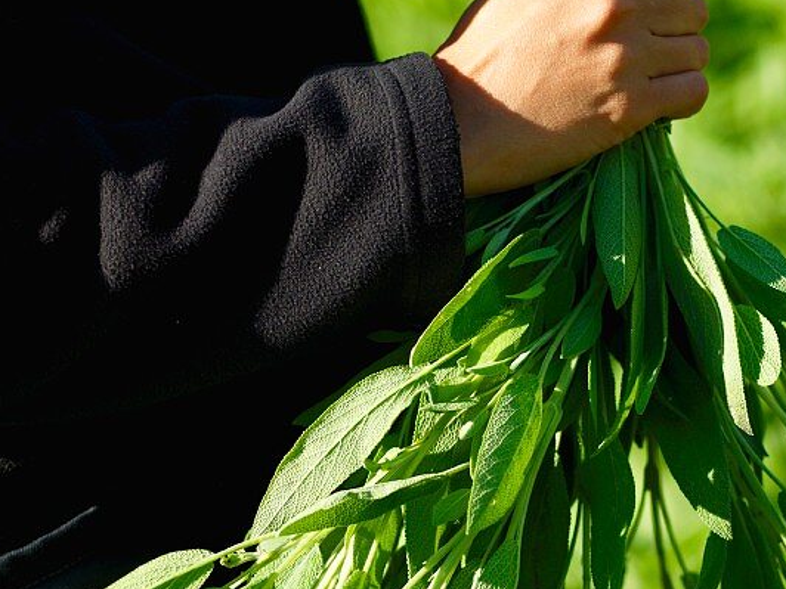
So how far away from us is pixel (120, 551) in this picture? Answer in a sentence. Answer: Pixel (120, 551) lies at roughly 102.8 centimeters from the camera.
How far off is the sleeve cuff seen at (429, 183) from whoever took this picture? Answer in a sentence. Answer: The camera sees the sleeve cuff seen at (429, 183) at a depth of 95.9 centimeters.
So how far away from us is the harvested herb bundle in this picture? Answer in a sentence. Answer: Relative to the camera, the harvested herb bundle sits at a depth of 103.4 centimeters.
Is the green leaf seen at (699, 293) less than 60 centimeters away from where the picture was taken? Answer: No.
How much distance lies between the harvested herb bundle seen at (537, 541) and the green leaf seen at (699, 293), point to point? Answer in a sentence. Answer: The vector from the harvested herb bundle seen at (537, 541) to the green leaf seen at (699, 293) has a length of 11.6 centimeters.
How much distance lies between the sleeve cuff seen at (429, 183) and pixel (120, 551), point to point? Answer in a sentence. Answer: Going straight from the sleeve cuff seen at (429, 183) to pixel (120, 551) covers 19.8 centimeters.
